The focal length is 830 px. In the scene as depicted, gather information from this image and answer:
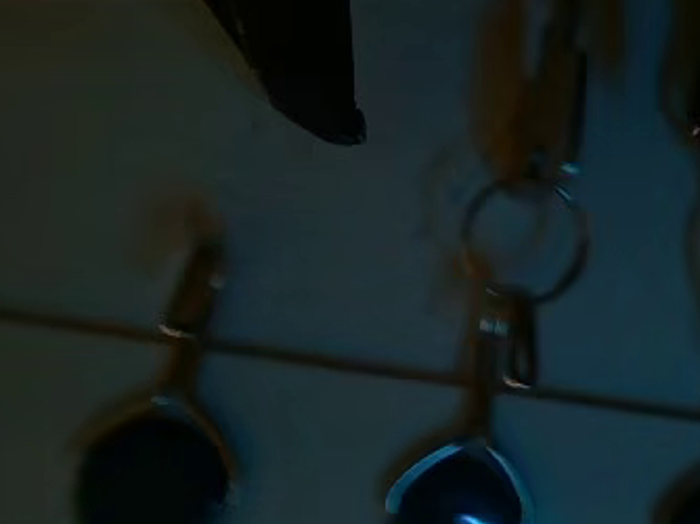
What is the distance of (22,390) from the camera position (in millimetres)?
112

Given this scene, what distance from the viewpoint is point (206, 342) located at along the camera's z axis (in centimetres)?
11.3

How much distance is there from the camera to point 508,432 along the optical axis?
117 mm

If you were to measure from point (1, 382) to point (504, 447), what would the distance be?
2.62 inches

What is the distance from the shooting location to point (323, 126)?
0.096 metres

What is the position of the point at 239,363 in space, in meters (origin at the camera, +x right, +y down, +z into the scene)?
(-0.014, 0.013, 0.113)

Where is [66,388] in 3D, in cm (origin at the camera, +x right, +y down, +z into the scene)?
(-3.6, 1.6, 11.2)

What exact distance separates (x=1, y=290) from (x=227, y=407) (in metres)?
0.032

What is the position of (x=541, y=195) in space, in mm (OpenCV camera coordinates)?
(27, -9, 115)

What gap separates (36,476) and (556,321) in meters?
0.071

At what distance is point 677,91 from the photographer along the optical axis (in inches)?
4.50

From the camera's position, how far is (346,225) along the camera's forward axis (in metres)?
0.113

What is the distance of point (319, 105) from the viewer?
3.67 inches

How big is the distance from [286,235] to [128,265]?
2.0 cm

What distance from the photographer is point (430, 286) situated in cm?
11.4

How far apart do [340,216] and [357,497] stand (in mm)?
38

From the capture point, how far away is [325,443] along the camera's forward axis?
0.115 m

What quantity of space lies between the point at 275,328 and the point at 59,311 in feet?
0.089
